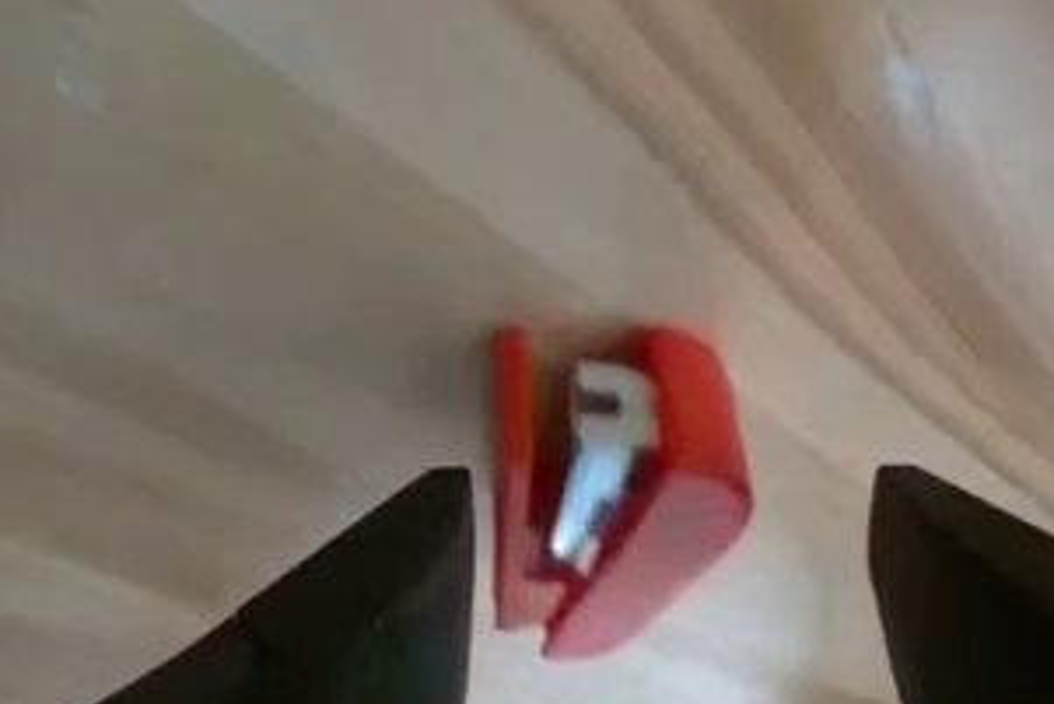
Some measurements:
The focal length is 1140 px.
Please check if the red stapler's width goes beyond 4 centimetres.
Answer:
no
